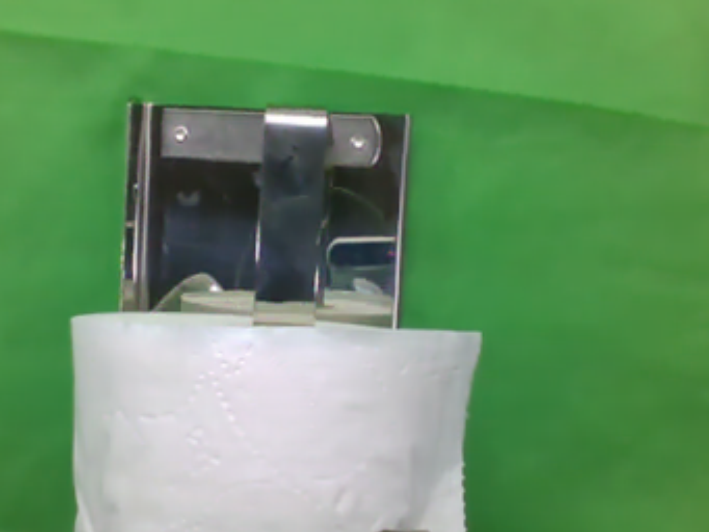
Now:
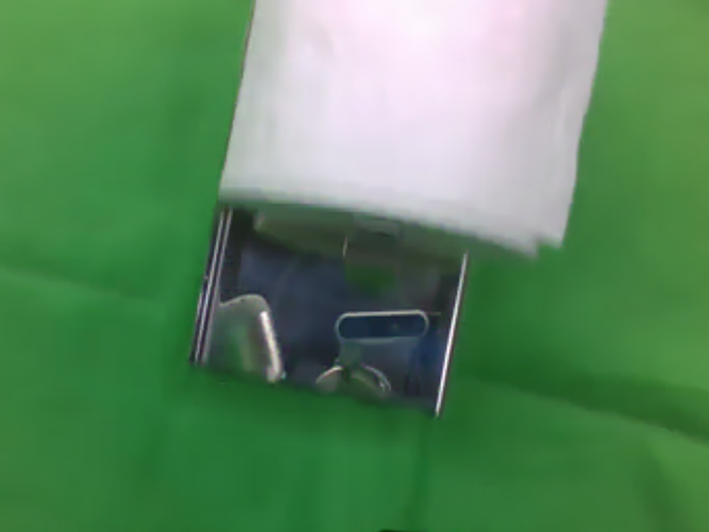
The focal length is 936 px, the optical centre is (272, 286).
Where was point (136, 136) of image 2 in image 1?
[21, 364]
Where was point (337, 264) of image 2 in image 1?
hidden
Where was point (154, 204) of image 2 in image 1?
[52, 433]
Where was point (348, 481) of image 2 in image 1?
out of view
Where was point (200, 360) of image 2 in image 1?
out of view
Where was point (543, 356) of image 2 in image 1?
out of view
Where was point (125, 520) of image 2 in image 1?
out of view
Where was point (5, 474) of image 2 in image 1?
out of view
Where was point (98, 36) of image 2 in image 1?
out of view
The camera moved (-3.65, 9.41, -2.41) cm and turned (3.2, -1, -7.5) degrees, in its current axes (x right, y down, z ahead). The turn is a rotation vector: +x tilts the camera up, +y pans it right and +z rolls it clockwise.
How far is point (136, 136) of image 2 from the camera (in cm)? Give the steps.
In image 1: (21, 364)
Lens distortion: small
With the camera's turn undone = (21, 364) rotated by (-3.2, 1, 7.5) degrees = (26, 384)
Shift in y = 384 − 136 = 248 px
Pixels from centre = 384 − 286 = 98 px
Depth = (focal length × move down − pixels from centre × move ahead) / shift = (936 × 9.41 − 98 × (-2.41)) / 248 = (8807.76 − (-236.18)) / 248 = 9043.94 / 248 = 36.5 cm
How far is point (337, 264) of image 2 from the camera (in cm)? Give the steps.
In image 1: hidden, so can't triangulate
Estimated depth ≈ 35.9 cm
